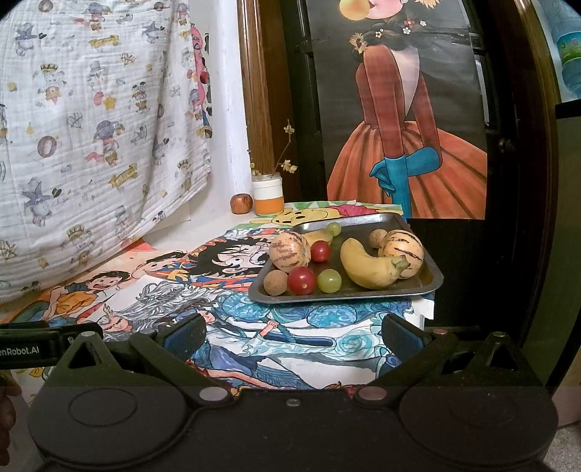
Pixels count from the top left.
**does the metal tray at [432, 280] exceed 100 millimetres in distance from the camera
True or false?**
true

**Distance of the tabletop at [182, 232] from the lens, in mm?**
624 millimetres

**Which object, the jar at [268, 195] or the point at [314, 57], has more distance to the camera?**
the point at [314, 57]

**Estimate the camera's range to the point at [199, 102]. Give it in mm.**
597 millimetres

**Would the point at [111, 420] be farther from the viewpoint than the point at [115, 64]? True or false?**
false

